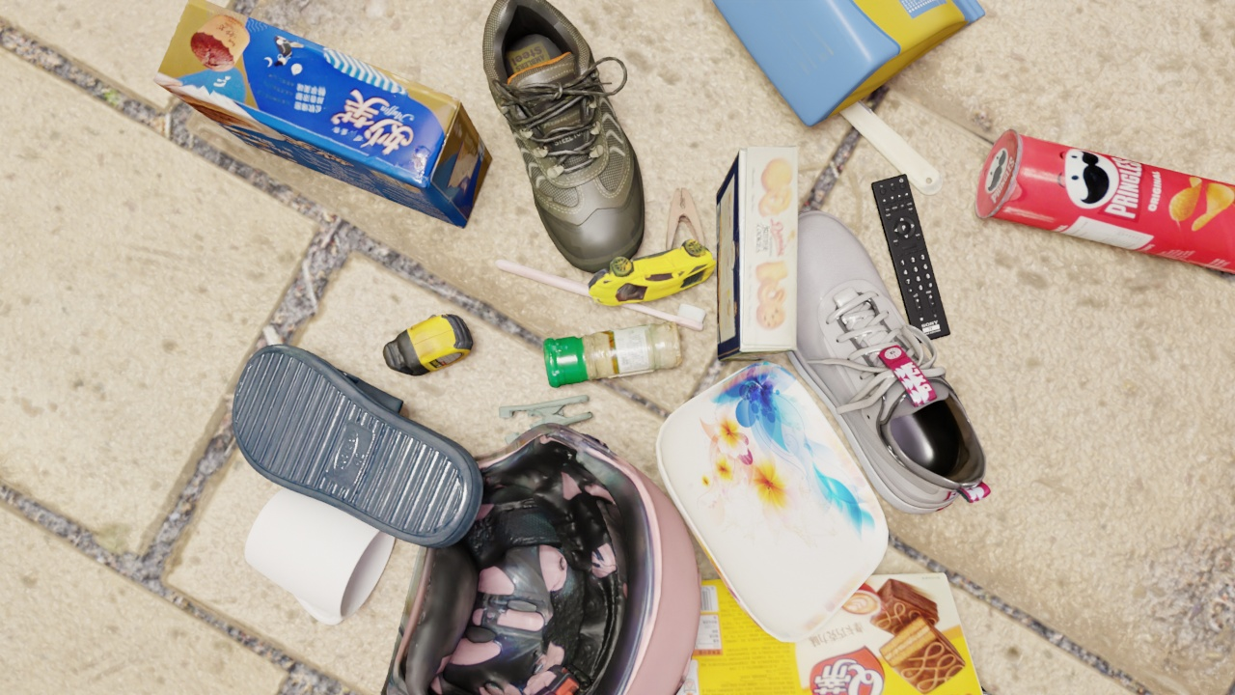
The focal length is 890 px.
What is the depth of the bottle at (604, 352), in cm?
72.1
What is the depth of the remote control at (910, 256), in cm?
73.9
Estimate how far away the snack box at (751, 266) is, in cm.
67.3
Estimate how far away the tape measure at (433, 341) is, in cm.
71.1
